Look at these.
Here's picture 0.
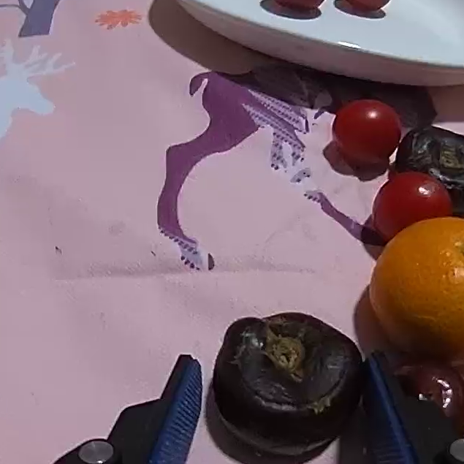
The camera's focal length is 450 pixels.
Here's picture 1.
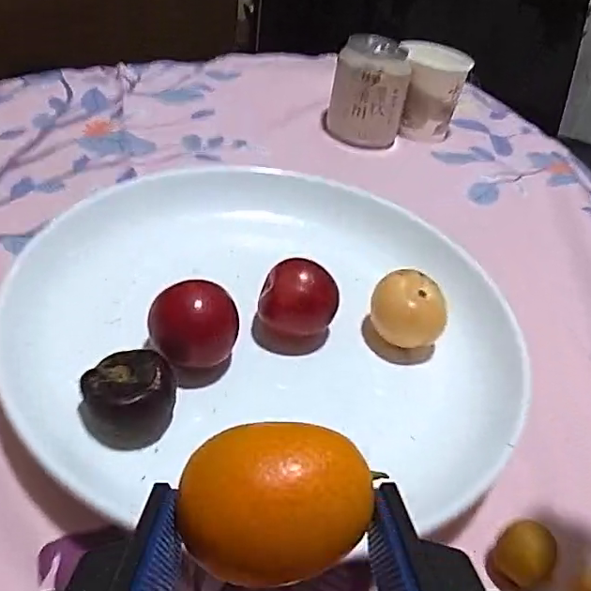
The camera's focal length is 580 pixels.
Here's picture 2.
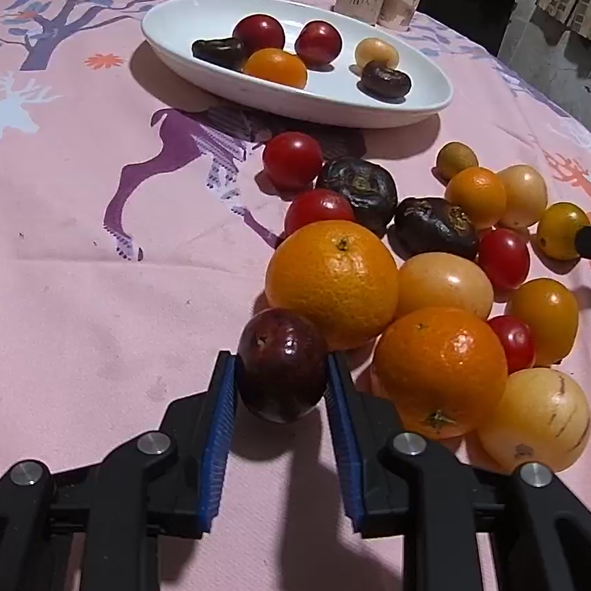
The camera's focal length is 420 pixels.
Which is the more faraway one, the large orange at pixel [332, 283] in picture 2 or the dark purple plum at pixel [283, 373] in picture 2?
Given the large orange at pixel [332, 283] in picture 2 and the dark purple plum at pixel [283, 373] in picture 2, the farther one from the lens is the large orange.
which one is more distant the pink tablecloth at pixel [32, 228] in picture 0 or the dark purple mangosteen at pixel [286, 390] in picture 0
Comparing the dark purple mangosteen at pixel [286, 390] in picture 0 and the pink tablecloth at pixel [32, 228] in picture 0, the more distant object is the pink tablecloth.
